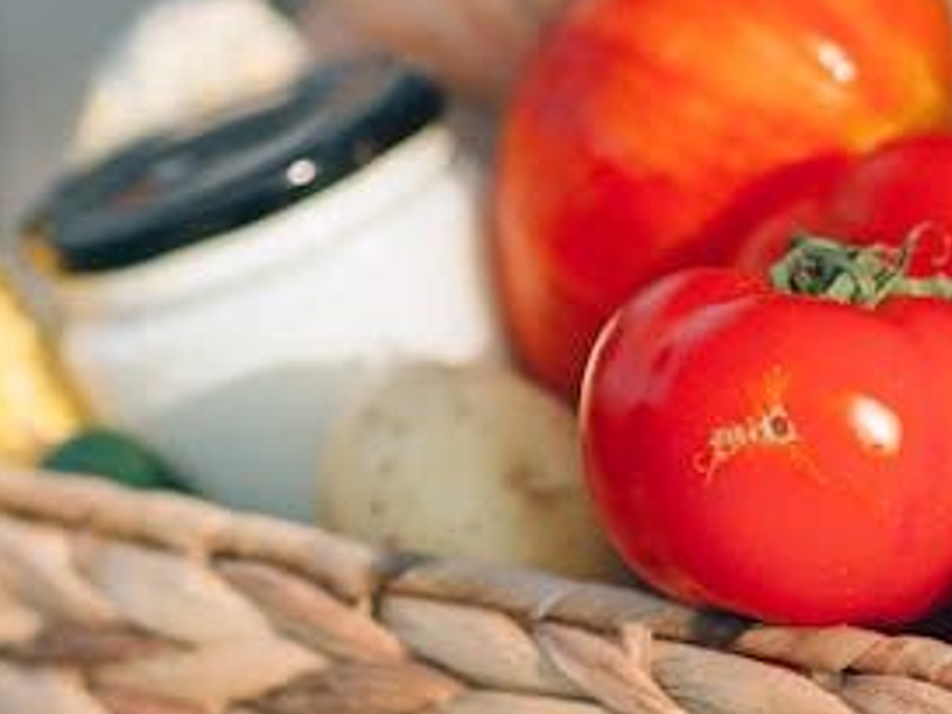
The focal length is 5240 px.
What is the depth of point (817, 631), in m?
0.769
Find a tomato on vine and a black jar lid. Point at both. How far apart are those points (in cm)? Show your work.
Tomato on vine: at (701, 92), depth ~ 89.0 cm
Black jar lid: at (229, 166), depth ~ 91.0 cm
Gap across the image ~ 8.3 cm
Depth gap = 91.0 - 89.0 = 2.0 cm
Total distance = sqrt(gap across the image**2 + depth gap**2) = sqrt(8.3**2 + 2.0**2) = 8.5 cm
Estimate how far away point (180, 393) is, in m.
0.911
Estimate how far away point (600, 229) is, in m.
0.891
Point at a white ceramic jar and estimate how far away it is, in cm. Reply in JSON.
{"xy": [267, 271], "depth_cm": 90.4}
